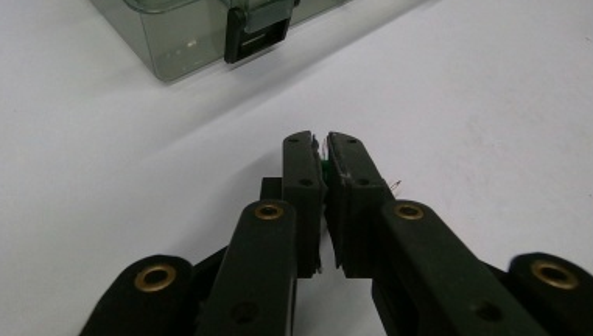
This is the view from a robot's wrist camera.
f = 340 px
(1) How far does the point at (120, 268) sit from the point at (386, 140) in cm? Answer in a sentence.
Solution: Taking depth into account, the point at (386, 140) and the point at (120, 268) are 9.6 centimeters apart.
(2) How far does the point at (265, 109) sit from the point at (559, 240) in cm? Answer in a sentence.
Solution: Taking depth into account, the point at (559, 240) and the point at (265, 109) are 11.7 centimeters apart.
(3) How far does the point at (449, 209) sit from the point at (98, 265) in cm? Answer in a sentence.
Solution: Taking depth into account, the point at (98, 265) and the point at (449, 209) are 11.0 centimeters apart.
